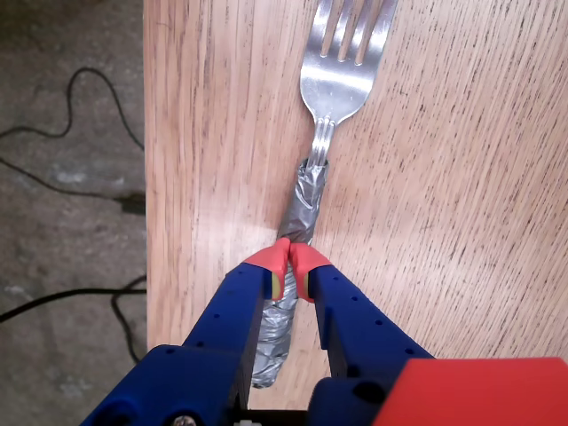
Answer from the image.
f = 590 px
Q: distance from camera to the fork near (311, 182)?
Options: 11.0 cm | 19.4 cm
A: 19.4 cm
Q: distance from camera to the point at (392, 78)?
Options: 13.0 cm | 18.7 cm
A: 18.7 cm
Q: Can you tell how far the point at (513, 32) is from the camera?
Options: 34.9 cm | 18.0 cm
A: 18.0 cm
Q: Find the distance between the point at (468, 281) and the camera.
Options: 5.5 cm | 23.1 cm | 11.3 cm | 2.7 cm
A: 23.1 cm
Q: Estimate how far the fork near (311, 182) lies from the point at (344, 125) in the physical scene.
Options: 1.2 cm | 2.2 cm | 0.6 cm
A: 2.2 cm
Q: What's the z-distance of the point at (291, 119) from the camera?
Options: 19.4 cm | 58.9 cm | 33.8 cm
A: 19.4 cm
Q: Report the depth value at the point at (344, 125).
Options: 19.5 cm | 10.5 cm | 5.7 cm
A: 19.5 cm
